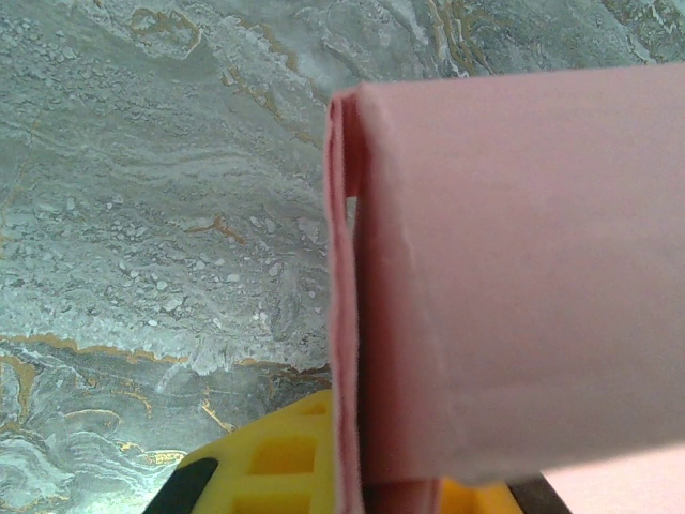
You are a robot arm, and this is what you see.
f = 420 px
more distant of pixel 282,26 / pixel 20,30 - Pixel 282,26.
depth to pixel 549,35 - 21.2 cm.
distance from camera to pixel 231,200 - 15.5 cm.
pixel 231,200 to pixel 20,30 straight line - 8.0 cm.
